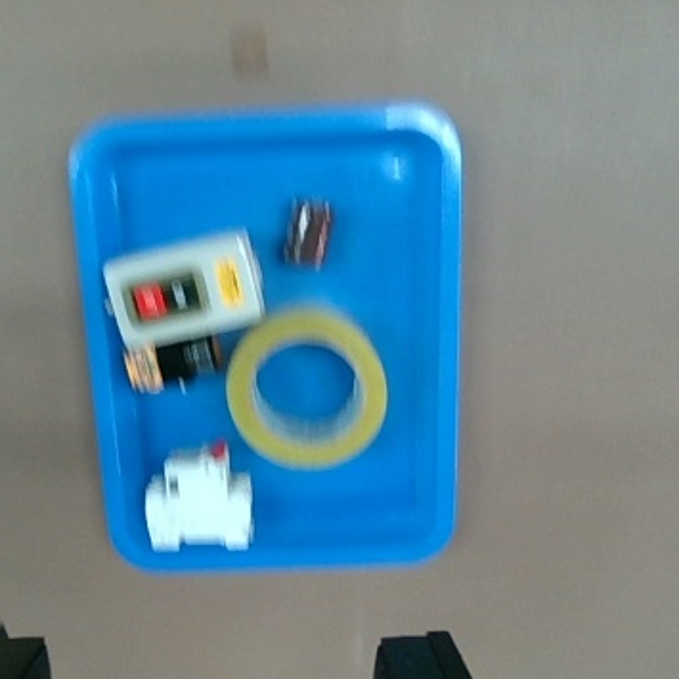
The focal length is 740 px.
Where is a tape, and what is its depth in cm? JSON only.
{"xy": [303, 444], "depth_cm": 53.1}
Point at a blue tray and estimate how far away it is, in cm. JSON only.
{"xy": [159, 180], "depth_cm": 52.7}
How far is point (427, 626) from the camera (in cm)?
61.9
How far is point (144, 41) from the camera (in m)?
0.503
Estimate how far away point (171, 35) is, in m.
0.502
